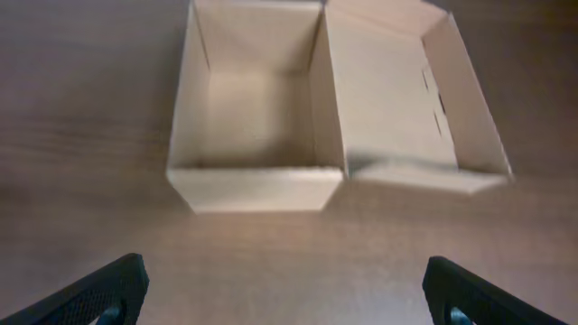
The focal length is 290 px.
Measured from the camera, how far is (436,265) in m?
0.088

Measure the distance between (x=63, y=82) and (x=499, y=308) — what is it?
17.93 inches

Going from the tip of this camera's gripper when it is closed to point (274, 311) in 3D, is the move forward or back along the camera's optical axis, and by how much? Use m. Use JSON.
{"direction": "forward", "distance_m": 0.174}

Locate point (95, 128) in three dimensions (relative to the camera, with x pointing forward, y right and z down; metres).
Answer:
(0.335, -0.220, -0.038)

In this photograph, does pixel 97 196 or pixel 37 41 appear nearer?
pixel 97 196

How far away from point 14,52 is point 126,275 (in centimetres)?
45.2

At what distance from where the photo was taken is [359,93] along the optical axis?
27.4 cm

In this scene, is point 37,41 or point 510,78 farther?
point 510,78

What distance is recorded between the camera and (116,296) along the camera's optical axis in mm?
79

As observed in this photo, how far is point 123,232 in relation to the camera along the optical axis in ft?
0.949

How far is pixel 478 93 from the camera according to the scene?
274mm

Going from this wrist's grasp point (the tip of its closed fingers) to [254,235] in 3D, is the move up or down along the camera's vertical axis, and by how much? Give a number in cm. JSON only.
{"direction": "down", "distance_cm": 4.0}

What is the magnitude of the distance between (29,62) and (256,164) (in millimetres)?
321

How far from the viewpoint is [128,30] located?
402 millimetres

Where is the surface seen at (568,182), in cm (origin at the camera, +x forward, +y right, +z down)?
(35.0, 34.0, 2.6)

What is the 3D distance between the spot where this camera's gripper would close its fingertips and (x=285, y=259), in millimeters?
204

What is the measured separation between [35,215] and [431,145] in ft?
1.298

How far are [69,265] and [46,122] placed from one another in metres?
0.172

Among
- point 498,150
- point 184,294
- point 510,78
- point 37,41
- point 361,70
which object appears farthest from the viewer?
point 510,78

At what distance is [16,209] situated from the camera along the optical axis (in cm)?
29.1

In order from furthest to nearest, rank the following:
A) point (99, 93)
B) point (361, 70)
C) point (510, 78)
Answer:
point (510, 78) → point (99, 93) → point (361, 70)

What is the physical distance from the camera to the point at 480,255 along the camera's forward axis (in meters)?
0.304

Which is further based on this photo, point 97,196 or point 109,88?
point 109,88

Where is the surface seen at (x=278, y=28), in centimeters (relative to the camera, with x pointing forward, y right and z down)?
(32.7, -0.9, -14.9)

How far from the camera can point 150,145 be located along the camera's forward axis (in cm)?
33.0

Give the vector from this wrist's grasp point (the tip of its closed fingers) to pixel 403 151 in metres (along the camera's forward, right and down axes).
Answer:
(0.165, 0.104, -0.044)

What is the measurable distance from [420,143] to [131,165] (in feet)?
0.983
